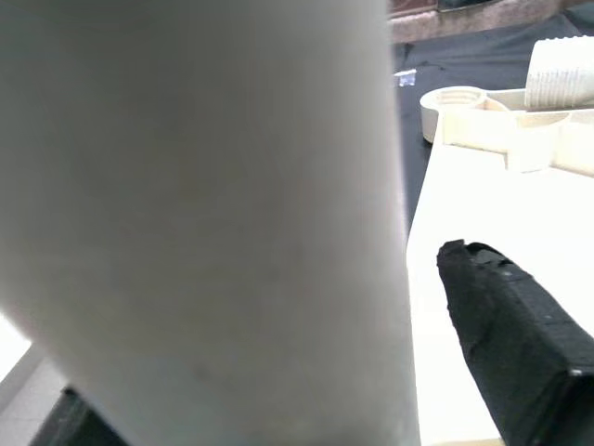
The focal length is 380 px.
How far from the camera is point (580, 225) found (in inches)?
9.59

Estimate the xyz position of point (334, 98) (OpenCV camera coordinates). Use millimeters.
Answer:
(4, -11, 34)

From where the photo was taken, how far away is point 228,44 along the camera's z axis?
0.107 ft

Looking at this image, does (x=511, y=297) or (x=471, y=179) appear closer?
(x=511, y=297)

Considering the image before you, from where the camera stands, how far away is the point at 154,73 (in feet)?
0.107

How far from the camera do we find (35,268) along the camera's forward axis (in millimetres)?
39

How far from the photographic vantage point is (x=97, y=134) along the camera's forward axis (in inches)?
1.32

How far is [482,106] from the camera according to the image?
32.4cm

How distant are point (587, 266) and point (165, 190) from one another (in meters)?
0.261

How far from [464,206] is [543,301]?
24.1 cm

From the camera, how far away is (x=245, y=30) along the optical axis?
0.107 feet

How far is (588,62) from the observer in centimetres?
27.5

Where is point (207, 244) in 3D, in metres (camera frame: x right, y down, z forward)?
(-0.008, 0.002, 0.036)

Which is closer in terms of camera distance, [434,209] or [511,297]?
[511,297]

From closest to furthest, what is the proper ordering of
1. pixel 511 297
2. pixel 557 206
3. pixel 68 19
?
pixel 68 19 → pixel 511 297 → pixel 557 206

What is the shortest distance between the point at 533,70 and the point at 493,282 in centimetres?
30.0

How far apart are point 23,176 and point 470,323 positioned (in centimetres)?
7.8

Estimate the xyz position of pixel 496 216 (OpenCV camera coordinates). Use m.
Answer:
(0.148, -0.003, 0.273)

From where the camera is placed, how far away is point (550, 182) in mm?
282

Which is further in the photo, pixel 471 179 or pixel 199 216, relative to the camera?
pixel 471 179

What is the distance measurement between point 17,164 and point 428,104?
0.383 m

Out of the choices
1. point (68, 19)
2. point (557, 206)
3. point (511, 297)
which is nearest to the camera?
point (68, 19)
